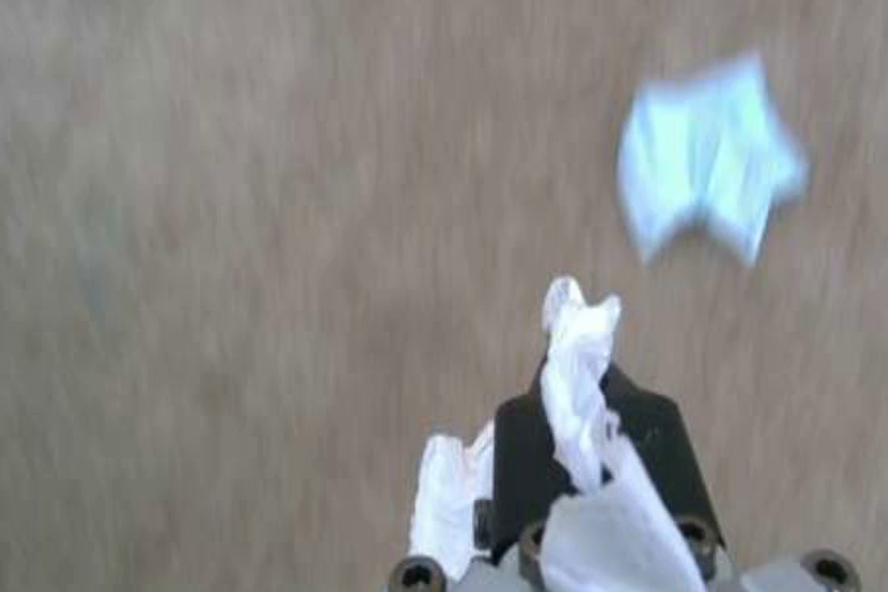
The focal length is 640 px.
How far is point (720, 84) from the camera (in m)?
0.402
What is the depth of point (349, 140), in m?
0.386
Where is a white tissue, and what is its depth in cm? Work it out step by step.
Pixel: (711, 155)
Edges: (621, 197), (799, 145)
Apparent span = √((799 − 621)² + (197 − 145)²) = 185 px
Real span ≈ 11.9 cm
Distance from the camera = focal length × real span / apparent span = 640 × 11.9 / 185 = 41.2 cm
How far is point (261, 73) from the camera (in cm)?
39.8
